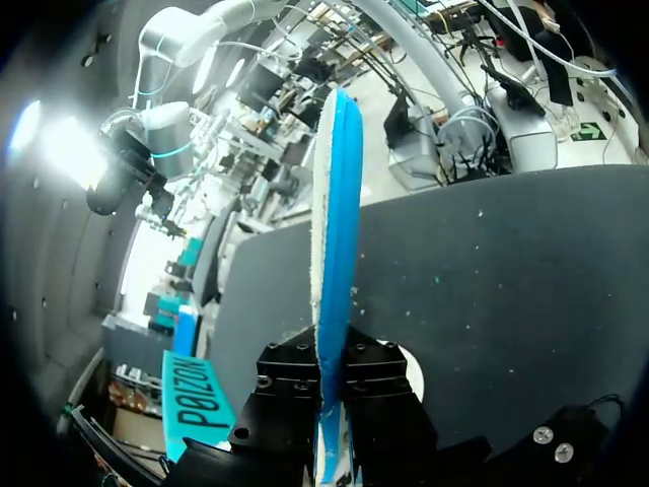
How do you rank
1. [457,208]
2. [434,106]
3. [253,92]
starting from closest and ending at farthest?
[457,208], [434,106], [253,92]

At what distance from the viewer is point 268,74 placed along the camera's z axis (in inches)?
58.67

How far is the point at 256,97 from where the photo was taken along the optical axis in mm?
1681

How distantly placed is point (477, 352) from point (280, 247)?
353 millimetres

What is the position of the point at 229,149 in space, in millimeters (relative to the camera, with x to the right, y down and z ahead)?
(-1669, -1656, 3032)

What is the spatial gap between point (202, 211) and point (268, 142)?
2.36 m

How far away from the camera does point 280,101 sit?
5.835ft

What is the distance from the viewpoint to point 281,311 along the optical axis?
309mm

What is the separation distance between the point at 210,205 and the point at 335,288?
422.9cm

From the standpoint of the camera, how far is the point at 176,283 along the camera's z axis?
124.99 inches

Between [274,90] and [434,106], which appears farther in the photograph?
[274,90]

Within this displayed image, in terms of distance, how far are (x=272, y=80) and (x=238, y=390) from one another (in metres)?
2.31

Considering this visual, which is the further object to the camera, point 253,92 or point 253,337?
point 253,92

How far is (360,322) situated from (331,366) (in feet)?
0.42

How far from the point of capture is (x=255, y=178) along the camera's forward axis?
3.27 meters

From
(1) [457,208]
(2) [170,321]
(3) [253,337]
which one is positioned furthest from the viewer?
(2) [170,321]

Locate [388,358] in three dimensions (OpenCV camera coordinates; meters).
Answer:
(0.023, 0.043, 0.074)

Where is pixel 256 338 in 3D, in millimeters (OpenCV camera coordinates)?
(-131, 159, 342)

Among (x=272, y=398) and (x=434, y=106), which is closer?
(x=272, y=398)

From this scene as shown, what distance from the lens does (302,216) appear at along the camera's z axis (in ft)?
6.59

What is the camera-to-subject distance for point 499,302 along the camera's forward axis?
0.356 ft

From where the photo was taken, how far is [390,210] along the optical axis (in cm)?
22.0

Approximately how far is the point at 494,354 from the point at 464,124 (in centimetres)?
93.4
